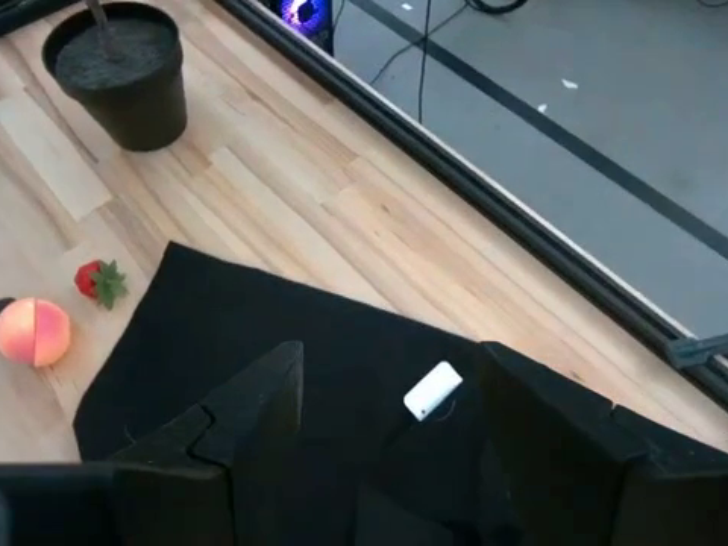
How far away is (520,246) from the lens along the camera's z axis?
464mm

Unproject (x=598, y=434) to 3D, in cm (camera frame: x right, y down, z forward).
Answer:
(3.2, 2.2, 6.7)

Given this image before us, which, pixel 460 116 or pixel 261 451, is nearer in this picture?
pixel 261 451

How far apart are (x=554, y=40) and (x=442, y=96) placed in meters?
0.56

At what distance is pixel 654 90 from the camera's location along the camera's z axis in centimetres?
181.2

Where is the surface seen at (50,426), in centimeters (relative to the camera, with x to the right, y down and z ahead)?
(-24.1, 11.9, 37.1)

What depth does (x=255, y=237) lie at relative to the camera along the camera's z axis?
460 millimetres

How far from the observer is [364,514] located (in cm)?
33.0

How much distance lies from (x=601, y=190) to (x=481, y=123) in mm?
449

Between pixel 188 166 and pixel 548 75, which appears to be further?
pixel 548 75

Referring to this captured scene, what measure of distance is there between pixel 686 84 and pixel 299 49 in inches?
72.22

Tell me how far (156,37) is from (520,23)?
1.88 m

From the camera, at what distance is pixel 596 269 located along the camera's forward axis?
1.426ft

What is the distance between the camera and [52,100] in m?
0.54

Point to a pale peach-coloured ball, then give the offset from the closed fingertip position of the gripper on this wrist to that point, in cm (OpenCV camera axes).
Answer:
(31, 329), offset (-25.8, 2.4, 25.3)

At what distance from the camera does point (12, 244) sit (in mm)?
448

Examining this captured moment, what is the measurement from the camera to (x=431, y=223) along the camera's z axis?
1.554 ft
